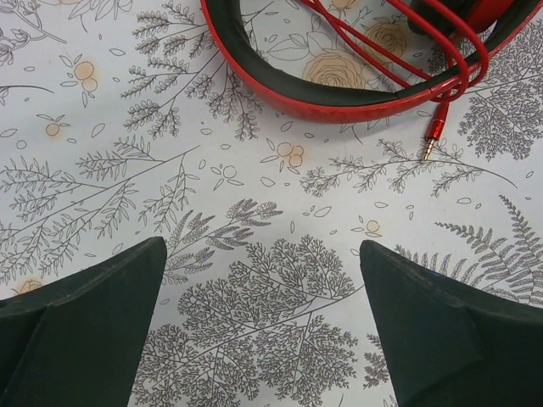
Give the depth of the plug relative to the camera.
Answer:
Around 20.1 centimeters
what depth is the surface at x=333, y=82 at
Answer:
Around 20.6 centimeters
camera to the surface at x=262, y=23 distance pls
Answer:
Around 20.7 centimeters
